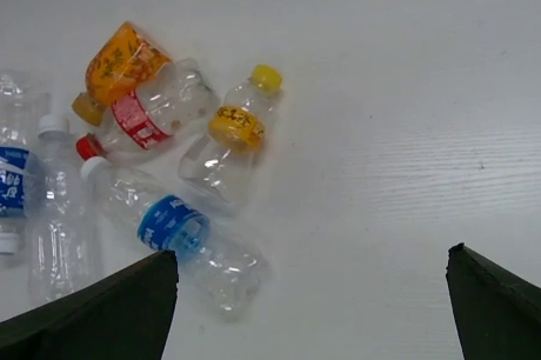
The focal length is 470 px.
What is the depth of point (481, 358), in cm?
11.7
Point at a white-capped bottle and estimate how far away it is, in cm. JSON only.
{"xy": [222, 265], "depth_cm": 47.9}
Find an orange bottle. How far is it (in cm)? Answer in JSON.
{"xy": [128, 61], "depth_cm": 49.3}
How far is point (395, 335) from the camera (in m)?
0.432
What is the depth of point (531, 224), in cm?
43.2
